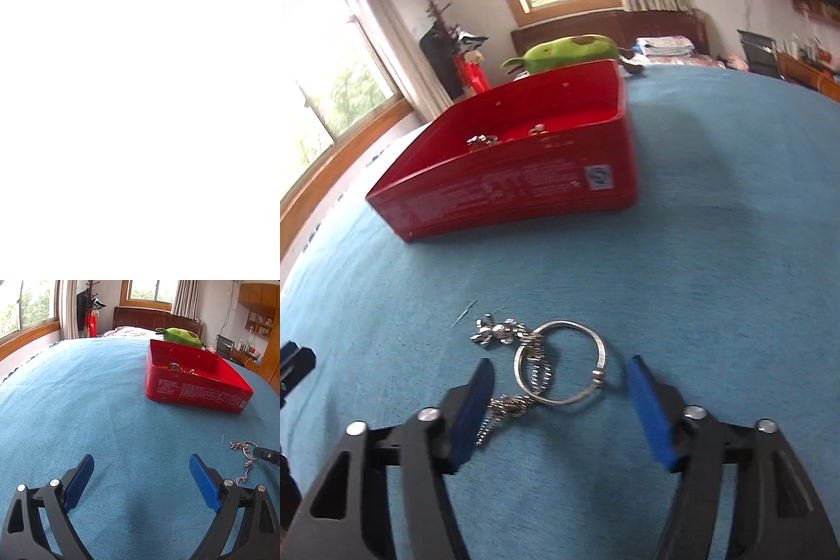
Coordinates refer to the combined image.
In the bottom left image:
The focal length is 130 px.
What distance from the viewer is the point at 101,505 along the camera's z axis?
0.395ft

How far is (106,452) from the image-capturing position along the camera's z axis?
0.17 m

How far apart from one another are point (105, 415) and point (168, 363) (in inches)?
11.58

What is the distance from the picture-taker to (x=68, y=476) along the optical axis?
0.07m

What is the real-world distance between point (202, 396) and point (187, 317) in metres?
2.71

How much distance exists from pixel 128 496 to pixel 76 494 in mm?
77

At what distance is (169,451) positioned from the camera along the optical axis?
176 mm

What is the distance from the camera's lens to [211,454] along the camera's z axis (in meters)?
0.18

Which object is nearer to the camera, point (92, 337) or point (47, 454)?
point (47, 454)

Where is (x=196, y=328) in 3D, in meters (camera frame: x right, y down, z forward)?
(1.145, -1.870, 2.050)

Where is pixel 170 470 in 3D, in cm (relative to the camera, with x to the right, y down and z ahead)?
(3.8, 6.4, 15.7)

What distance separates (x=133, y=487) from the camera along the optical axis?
5.46 inches

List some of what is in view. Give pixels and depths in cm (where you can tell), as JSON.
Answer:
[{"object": "green plush toy", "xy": [181, 336], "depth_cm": 46.4}, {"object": "watch", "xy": [175, 366], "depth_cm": 32.2}, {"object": "cluttered desk", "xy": [245, 355], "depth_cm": 165.2}, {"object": "coat stand", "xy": [89, 303]}, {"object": "blue bedspread", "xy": [76, 413], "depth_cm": 20.6}, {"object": "dark wooden headboard", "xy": [153, 320], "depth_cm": 205.7}]

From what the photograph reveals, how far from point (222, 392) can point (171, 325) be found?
2642 mm

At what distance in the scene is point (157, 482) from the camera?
14.5cm

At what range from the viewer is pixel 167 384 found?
0.735 ft

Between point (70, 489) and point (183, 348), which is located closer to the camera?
point (70, 489)

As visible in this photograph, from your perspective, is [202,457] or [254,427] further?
[254,427]
